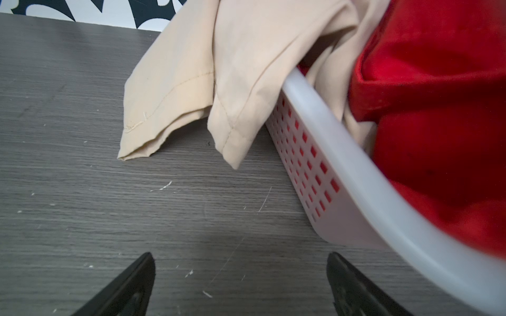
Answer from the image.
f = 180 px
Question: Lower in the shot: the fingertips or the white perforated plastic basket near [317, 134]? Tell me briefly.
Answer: The fingertips are lower in the shot.

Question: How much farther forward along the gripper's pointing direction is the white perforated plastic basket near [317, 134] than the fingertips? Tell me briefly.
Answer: 19 mm.

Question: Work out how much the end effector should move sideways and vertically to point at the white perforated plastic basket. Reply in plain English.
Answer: 37 mm right and 59 mm up to line up with the white perforated plastic basket.

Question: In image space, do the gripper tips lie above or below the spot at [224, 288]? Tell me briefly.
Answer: The gripper tips appear above the spot at [224, 288] in the frame.

